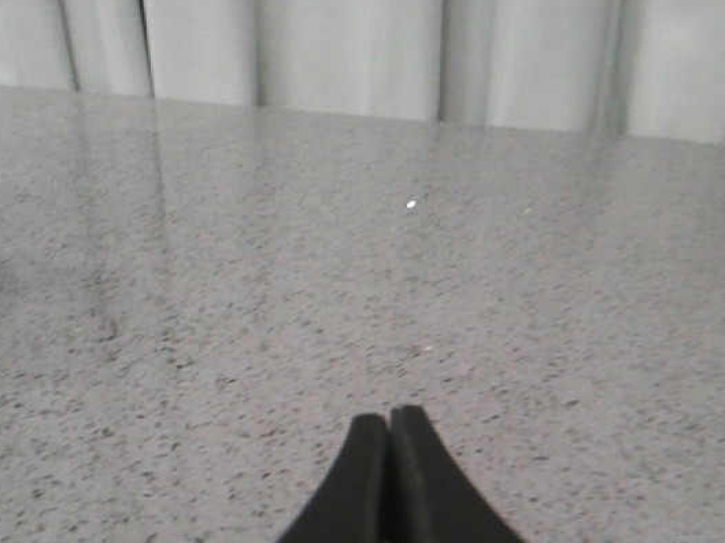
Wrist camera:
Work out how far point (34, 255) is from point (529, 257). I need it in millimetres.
Close to 256 mm.

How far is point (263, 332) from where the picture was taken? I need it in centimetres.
Roughly 28.9 cm from the viewpoint.

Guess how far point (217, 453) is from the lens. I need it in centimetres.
22.3 cm from the camera.

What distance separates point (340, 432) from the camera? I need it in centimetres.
Somewhere near 23.3 cm.

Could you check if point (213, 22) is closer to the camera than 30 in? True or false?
true

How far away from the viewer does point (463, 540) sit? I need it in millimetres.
I'd say 75 mm.

